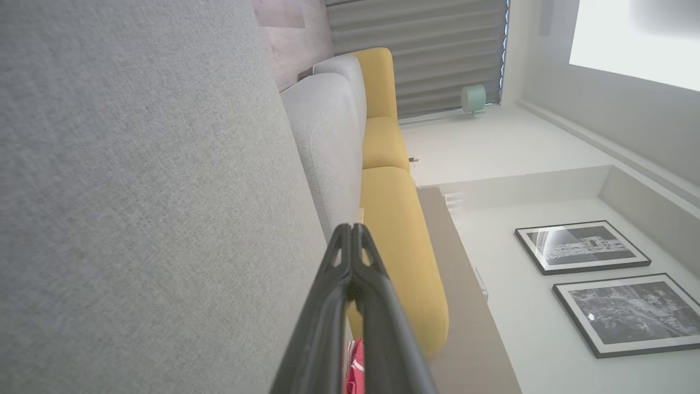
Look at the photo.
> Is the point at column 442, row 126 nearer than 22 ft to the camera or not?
Yes.
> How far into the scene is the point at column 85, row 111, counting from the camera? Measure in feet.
About 0.4 ft.
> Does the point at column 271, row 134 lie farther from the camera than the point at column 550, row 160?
No.
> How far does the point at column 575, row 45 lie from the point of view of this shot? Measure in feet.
About 7.6 ft.
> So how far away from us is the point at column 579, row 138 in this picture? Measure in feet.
About 7.6 ft.
